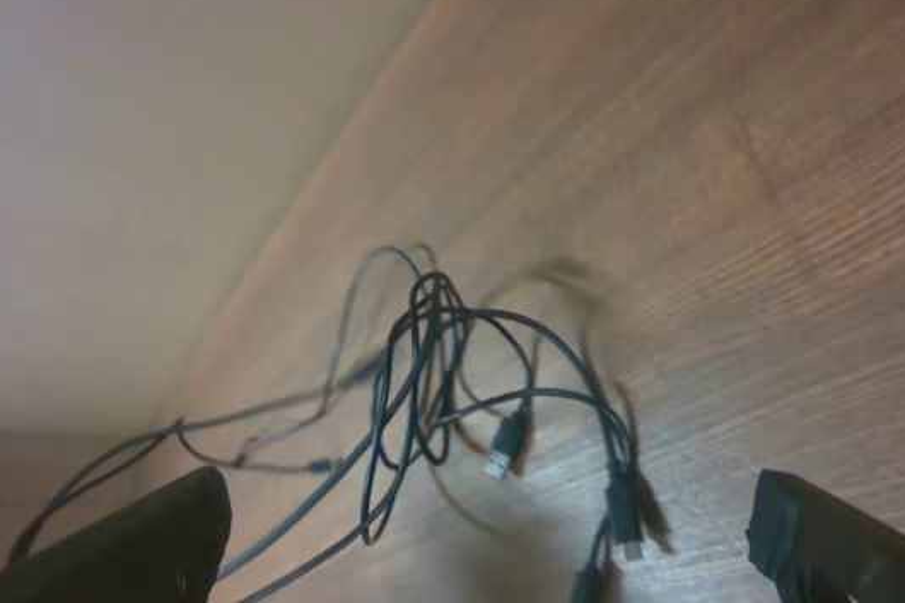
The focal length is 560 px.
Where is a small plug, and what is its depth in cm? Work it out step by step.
Pixel: (509, 438)
Edges: (496, 477), (518, 410)
Apparent size = √((518 − 496)² + (477 − 410)²) = 71 px
True size ≈ 3.9 cm
Distance = focal length × true size ÷ apparent size = 560 × 3.9 ÷ 71 = 30.8 cm
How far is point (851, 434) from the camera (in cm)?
18.2
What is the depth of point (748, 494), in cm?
20.2
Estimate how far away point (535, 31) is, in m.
0.352
